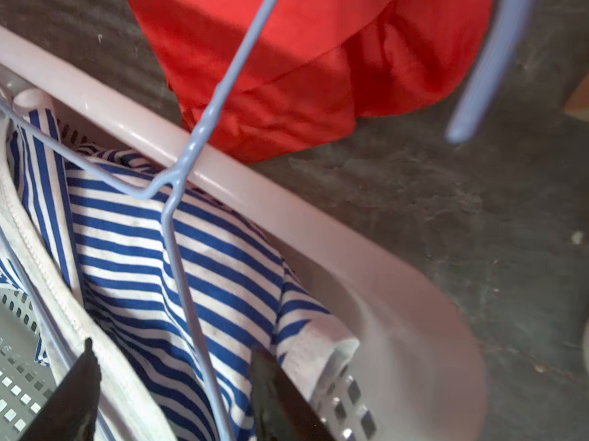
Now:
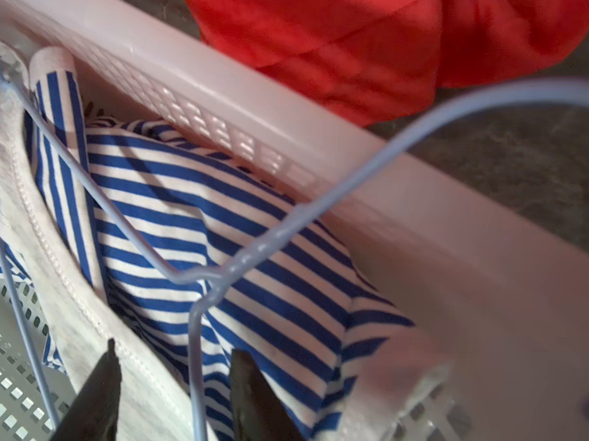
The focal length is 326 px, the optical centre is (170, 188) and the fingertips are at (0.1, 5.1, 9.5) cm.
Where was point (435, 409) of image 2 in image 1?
[341, 383]
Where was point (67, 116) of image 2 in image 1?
[47, 147]
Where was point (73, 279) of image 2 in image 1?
[55, 283]
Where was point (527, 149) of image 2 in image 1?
[436, 167]
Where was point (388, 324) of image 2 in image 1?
[310, 310]
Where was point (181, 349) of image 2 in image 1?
[151, 342]
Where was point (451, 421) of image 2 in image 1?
[349, 391]
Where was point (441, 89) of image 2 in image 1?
[360, 118]
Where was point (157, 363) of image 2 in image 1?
[122, 359]
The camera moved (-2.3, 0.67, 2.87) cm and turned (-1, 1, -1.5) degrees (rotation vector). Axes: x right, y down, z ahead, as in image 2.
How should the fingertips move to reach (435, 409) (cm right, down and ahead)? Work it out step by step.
Same point in image 1: (341, 383)
Lens distortion: small
Without the rotation = (341, 383) rotated by (1, -1, 1.5) degrees = (327, 378)
Shift in x = 327 − 435 = -108 px
Pixels from centre = 327 − 170 = 157 px
Depth = (focal length × move right − pixels from centre × move ahead) ÷ shift = (326 × (-2.3) − 157 × 2.87) ÷ (-108) = (-749.8 − 450.59) ÷ (-108) = -1200.39 ÷ (-108) = 11.1 cm
Right of the camera ≈ 9.0 cm
Down from the camera ≈ 7.1 cm
Offset = (right, down, depth) − fingertips = (9.0, 7.1, 11.1) − (0.1, 5.1, 9.5) = (8.9, 2.0, 1.6) cm
Between the fingers? no
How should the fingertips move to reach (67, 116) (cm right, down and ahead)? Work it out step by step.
Same point in image 1: (47, 147)
Lens distortion: small, but non-square pixels can throw off triangulation
Estimated depth ≈ 15.0 cm
Right of the camera ≈ -4.8 cm
Down from the camera ≈ -3.1 cm
Offset = (right, down, depth) − fingertips = (-4.8, -3.1, 15.0) − (0.1, 5.1, 9.5) = (-4.9, -8.2, 5.5) cm
Between the fingers? no
